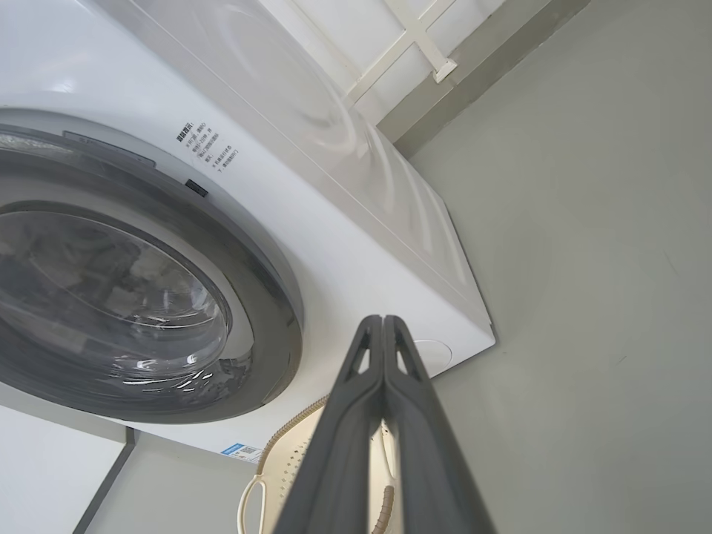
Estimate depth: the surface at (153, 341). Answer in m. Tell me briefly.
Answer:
Looks like 0.565 m.
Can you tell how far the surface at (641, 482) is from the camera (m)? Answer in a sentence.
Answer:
Its depth is about 0.336 m.
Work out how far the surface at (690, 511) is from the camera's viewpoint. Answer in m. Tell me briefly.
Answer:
Around 0.299 m.
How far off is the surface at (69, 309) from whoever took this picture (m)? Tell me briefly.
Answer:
About 0.503 m from the camera.
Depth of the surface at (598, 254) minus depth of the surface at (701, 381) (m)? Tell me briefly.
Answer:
Approximately 0.160 m.
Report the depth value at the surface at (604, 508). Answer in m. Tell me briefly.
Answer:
Maybe 0.349 m.
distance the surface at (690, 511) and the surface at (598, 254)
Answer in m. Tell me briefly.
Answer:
approx 0.316 m
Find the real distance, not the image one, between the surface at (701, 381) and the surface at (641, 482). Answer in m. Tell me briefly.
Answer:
Approximately 0.118 m.
